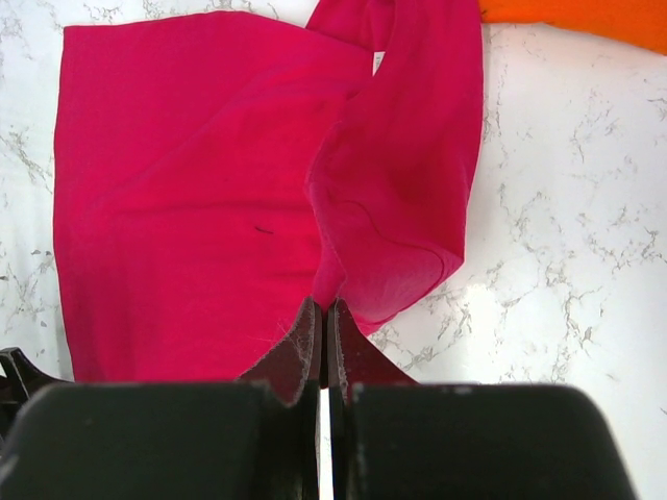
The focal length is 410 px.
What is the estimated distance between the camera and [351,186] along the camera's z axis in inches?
13.42

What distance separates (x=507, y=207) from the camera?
14.37 inches

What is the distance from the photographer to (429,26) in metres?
0.351

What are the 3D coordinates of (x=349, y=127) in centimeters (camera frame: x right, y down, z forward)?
(1.6, -11.0, 36.3)

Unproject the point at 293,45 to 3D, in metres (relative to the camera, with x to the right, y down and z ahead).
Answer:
(-0.039, -0.210, 0.413)

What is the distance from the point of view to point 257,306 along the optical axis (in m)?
0.428

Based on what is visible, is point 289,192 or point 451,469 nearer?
point 451,469

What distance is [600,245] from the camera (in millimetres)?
345

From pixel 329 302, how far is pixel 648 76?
0.369m

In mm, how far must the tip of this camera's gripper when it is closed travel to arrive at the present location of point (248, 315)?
299

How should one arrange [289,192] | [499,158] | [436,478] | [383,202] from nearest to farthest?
[436,478], [383,202], [499,158], [289,192]

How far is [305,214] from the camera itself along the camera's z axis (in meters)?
0.412

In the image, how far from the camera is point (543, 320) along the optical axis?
1.170 feet

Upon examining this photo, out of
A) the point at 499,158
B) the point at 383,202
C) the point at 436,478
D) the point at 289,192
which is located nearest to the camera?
the point at 436,478

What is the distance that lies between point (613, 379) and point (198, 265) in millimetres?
410

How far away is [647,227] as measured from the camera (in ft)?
1.101

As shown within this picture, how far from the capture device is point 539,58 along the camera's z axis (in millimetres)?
359

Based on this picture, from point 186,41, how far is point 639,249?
49.5cm

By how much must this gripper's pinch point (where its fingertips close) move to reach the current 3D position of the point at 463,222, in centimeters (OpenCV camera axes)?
(11.2, -4.5, 19.3)

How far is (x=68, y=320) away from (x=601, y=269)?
1.898ft

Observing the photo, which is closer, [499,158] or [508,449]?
[508,449]

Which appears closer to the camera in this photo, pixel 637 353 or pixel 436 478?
pixel 436 478

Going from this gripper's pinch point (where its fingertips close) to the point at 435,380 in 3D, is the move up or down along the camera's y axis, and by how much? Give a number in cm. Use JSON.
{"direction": "down", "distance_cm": 10.1}

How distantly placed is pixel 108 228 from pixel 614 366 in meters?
0.536

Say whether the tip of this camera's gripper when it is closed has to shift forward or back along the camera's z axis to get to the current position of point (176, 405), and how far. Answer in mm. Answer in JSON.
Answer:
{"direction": "back", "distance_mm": 116}

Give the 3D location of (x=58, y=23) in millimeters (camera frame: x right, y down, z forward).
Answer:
(-341, -285, 505)

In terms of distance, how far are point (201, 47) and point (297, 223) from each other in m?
0.228
